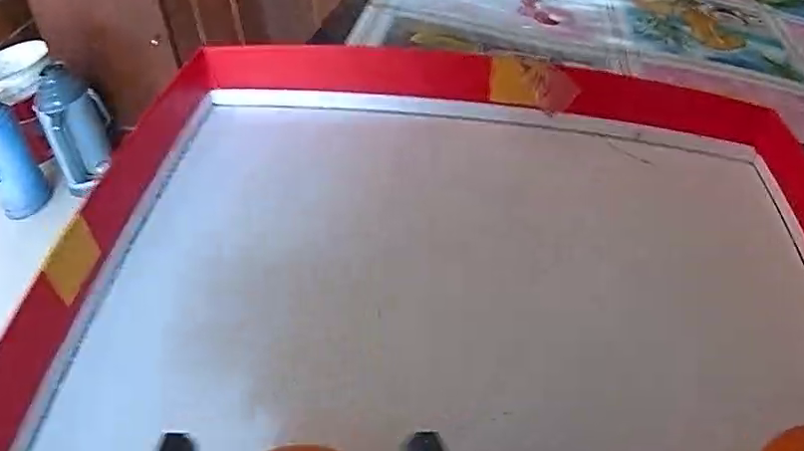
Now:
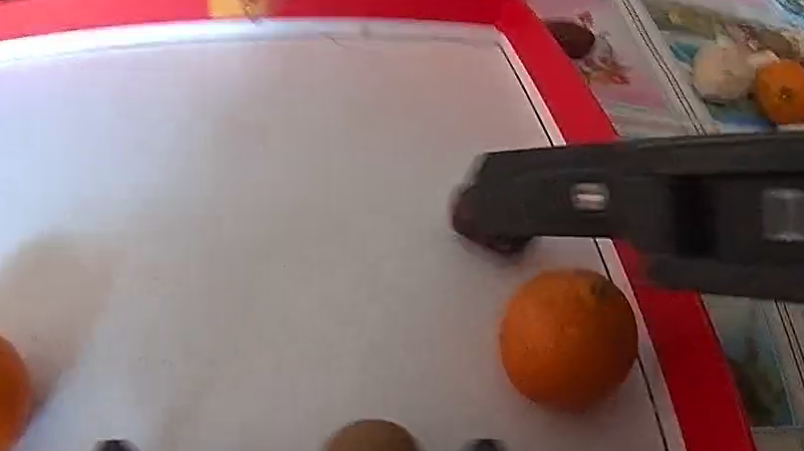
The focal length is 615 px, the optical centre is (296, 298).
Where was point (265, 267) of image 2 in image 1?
[590, 399]
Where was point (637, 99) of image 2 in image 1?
out of view
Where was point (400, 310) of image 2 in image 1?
out of view
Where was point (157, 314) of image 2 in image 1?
[486, 441]
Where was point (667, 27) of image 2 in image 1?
out of view
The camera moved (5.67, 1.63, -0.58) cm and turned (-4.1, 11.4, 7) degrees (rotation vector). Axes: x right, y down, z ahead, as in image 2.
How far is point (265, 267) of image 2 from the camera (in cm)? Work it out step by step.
In image 1: (590, 399)
Lens distortion: too large to triangulate
Depth by eye ≈ 16.5 cm
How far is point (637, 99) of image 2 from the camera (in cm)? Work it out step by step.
In image 1: out of view, so can't triangulate
Depth by eye ≈ 22.5 cm
